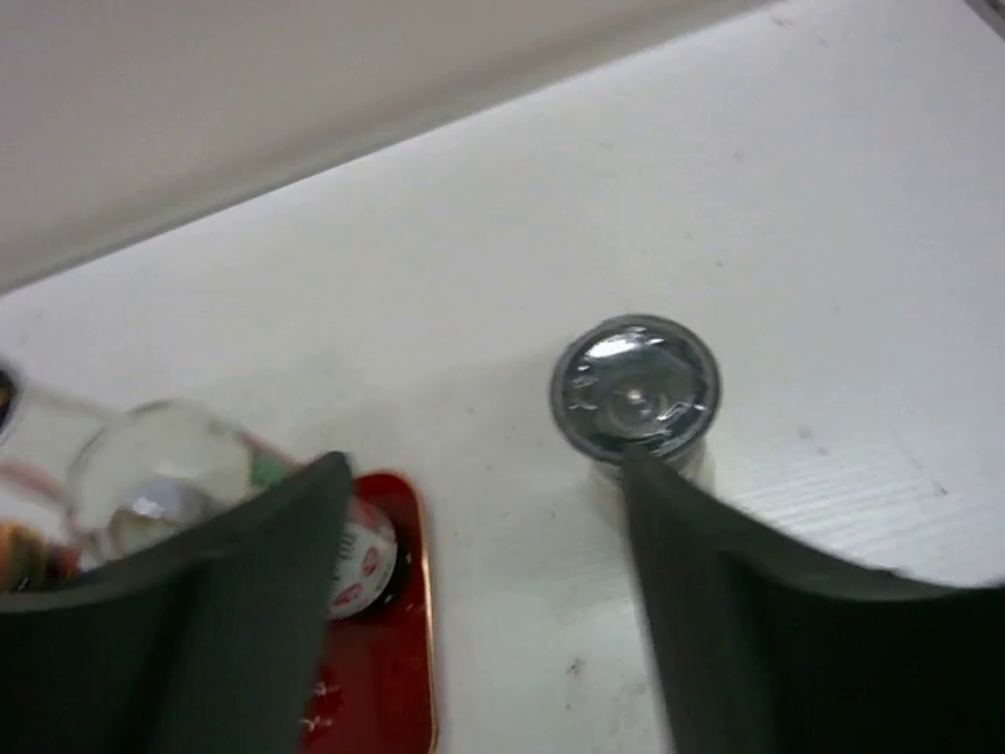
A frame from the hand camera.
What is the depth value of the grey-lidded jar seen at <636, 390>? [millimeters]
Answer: 228mm or so.
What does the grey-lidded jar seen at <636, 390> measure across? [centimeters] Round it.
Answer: 6cm wide.
